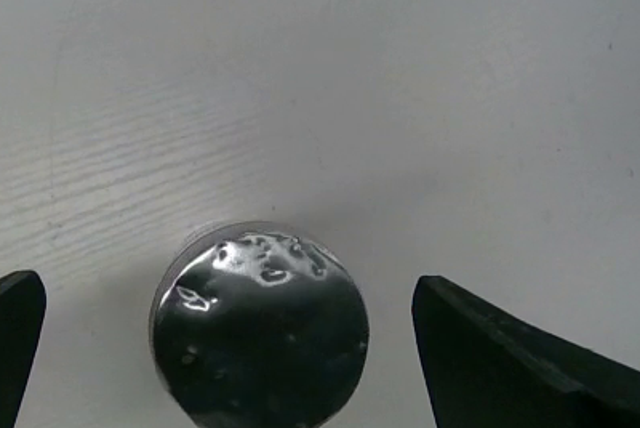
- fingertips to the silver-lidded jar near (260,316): 1.1 centimetres
